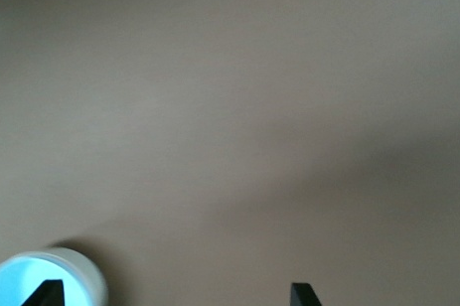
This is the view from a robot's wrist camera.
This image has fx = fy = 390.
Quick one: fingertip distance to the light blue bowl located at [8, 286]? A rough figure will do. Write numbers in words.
thirty-three centimetres
